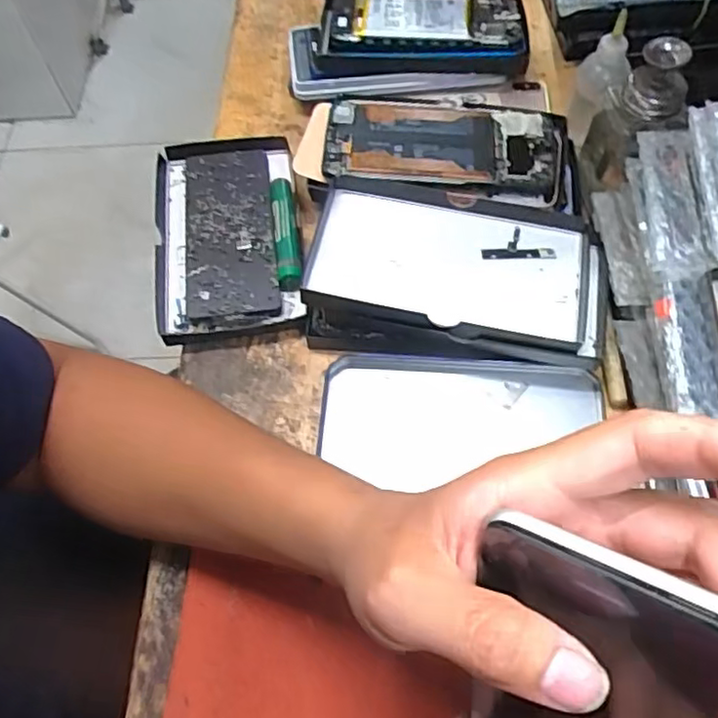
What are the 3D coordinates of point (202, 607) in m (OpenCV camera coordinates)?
(-0.087, 0.138, 0.362)

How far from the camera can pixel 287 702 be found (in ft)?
1.100

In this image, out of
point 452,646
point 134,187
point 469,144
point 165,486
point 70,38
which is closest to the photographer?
point 452,646

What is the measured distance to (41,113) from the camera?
1.375m

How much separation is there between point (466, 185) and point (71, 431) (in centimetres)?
30.2

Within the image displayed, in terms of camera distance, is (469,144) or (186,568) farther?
(469,144)

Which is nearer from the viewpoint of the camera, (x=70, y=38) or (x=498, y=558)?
(x=498, y=558)

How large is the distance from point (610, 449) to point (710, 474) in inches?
1.06

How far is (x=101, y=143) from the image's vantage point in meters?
1.393

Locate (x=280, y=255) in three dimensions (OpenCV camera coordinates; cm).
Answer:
(-5.6, -7.4, 46.3)

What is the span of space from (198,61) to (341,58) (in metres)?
1.103

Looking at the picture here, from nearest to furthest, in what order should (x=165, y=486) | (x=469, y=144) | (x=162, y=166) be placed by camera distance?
(x=165, y=486)
(x=469, y=144)
(x=162, y=166)

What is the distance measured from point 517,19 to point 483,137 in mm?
152

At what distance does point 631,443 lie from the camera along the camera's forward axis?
0.190 metres

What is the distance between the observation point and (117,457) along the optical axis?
0.334 metres

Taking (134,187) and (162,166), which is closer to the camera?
(162,166)

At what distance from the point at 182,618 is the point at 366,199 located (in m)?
0.289

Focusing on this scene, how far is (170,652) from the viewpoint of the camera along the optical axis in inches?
13.88

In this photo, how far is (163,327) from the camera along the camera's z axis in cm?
43.3

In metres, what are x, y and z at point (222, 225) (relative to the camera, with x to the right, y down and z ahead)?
(-0.100, -0.098, 0.477)

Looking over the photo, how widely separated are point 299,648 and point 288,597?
0.027 metres

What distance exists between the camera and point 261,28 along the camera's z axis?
0.598 meters

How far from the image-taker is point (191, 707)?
1.104 feet
